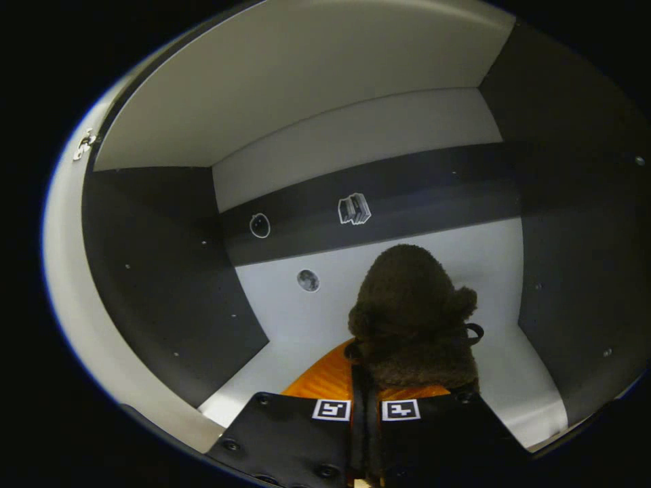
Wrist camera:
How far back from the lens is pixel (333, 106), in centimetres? about 26.0 centimetres
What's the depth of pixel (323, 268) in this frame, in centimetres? about 32.7 centimetres
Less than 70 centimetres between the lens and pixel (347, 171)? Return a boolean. true
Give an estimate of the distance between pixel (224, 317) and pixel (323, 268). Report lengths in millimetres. about 221 millimetres
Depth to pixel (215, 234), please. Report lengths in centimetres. about 38.2 centimetres
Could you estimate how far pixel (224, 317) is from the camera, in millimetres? about 349 millimetres
